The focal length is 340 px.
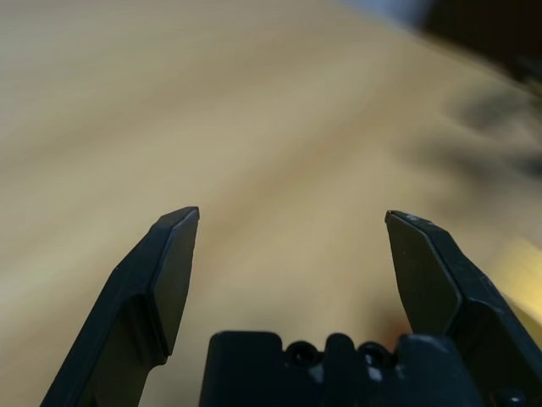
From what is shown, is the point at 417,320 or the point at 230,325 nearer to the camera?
the point at 417,320

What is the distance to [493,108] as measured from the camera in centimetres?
48.3

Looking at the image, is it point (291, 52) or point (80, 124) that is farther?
point (291, 52)

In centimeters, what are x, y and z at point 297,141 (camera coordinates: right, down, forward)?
(3.0, -7.3, 38.0)

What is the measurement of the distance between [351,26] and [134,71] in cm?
42.5

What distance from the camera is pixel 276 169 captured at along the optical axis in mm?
344

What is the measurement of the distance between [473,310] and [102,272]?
0.241m

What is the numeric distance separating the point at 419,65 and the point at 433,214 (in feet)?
1.136

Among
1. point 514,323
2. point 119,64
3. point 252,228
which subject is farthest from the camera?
point 119,64

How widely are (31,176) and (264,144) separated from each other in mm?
223

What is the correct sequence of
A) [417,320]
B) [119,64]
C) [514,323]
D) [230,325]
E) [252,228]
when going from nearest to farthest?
1. [514,323]
2. [417,320]
3. [230,325]
4. [252,228]
5. [119,64]

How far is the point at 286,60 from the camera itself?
51.2 cm

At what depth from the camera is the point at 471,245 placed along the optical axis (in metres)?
0.305

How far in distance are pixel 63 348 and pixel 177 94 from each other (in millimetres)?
308

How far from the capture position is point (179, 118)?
0.382 metres

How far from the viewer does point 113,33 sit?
504 millimetres

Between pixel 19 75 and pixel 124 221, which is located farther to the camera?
pixel 19 75

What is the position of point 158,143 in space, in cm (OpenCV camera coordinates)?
(-11.7, -6.5, 34.9)

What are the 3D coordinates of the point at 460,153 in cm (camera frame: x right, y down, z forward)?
(22.7, -6.3, 40.0)

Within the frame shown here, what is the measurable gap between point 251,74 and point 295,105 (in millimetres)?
93

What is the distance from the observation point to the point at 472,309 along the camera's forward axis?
7.7cm

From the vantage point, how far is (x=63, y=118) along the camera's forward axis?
35.9cm

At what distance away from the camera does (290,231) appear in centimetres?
29.2
